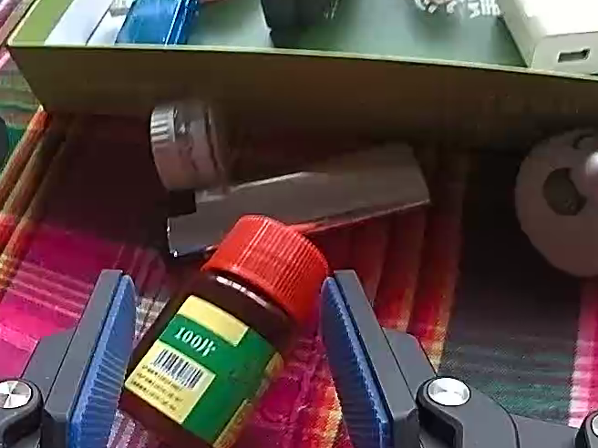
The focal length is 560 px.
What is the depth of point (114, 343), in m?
0.098
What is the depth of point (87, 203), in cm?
18.3
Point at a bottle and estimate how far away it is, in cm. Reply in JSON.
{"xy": [198, 375], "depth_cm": 11.0}
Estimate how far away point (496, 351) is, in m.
0.123
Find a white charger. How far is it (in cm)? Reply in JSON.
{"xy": [557, 17], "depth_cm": 15.7}
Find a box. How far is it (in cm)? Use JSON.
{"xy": [406, 63], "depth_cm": 14.1}
